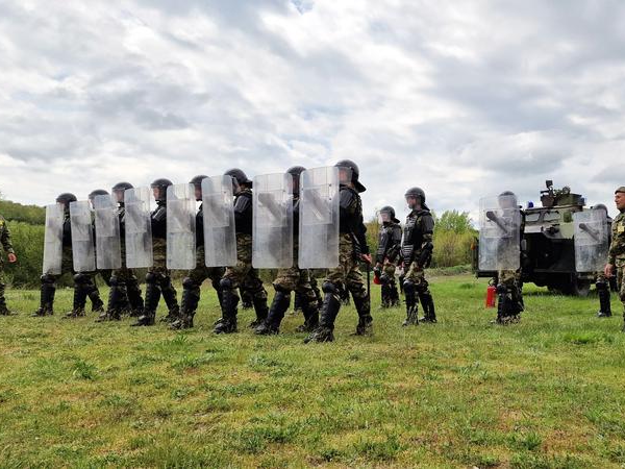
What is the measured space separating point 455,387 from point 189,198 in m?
5.15

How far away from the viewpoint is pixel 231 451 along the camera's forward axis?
300cm

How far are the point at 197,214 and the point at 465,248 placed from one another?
1127 inches

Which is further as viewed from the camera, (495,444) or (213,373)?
(213,373)

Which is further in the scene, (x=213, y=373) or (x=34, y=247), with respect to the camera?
(x=34, y=247)

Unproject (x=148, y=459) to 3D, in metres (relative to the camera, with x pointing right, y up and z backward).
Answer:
(-0.87, -1.20, -2.90)

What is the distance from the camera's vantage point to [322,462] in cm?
286

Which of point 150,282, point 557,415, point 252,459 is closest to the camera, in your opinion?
point 252,459

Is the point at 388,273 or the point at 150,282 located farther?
the point at 388,273

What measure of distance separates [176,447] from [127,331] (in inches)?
197

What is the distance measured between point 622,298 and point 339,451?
586 centimetres

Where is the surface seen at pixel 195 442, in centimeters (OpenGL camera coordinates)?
(-68, -121, -314)

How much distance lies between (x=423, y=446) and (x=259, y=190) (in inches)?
188

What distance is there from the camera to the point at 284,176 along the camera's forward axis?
23.3ft

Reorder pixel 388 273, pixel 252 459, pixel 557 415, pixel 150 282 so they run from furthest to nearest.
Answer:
pixel 388 273, pixel 150 282, pixel 557 415, pixel 252 459

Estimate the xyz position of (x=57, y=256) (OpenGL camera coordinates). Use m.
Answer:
(-4.79, -0.42, -10.41)

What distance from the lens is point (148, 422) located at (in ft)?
11.7

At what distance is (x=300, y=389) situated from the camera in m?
4.25

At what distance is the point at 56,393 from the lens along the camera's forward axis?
4337 mm

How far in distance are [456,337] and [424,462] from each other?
4.18m

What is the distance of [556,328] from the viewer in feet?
24.2

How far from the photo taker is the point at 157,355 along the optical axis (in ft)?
18.7

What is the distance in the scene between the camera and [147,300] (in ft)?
27.6
